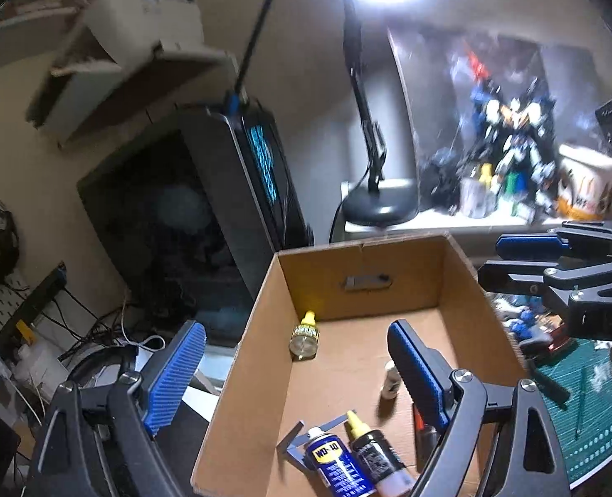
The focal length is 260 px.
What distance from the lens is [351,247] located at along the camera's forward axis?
37.9 cm

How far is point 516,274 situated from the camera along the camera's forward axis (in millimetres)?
109

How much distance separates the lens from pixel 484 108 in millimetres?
348

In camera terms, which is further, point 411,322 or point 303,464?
point 411,322

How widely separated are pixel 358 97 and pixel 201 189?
32.2cm

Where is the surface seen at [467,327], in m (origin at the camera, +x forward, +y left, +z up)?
(0.278, -0.212, -0.101)

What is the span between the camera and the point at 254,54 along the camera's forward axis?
17.42 inches

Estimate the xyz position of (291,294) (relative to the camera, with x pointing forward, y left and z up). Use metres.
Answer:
(0.435, 0.025, -0.078)

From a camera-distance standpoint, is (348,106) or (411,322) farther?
(348,106)

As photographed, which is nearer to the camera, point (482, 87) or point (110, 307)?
point (482, 87)

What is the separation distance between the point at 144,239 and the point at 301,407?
0.444 m

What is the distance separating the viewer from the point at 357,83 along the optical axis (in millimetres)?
396

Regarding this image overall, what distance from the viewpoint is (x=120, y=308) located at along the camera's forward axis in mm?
634

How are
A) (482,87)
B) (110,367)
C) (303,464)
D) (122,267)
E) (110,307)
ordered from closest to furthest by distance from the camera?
1. (303,464)
2. (482,87)
3. (110,367)
4. (122,267)
5. (110,307)

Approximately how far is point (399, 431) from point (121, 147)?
2.043 ft

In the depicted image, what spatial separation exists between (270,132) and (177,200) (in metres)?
0.203

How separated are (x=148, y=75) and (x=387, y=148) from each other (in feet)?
1.643

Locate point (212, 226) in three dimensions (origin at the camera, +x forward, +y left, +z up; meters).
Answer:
(0.407, 0.155, 0.037)

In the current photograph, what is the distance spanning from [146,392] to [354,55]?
51.9 centimetres

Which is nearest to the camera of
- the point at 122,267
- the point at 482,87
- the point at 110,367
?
the point at 482,87

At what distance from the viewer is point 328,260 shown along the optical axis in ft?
1.297

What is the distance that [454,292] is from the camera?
1.076ft

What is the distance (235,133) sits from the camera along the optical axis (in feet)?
1.082
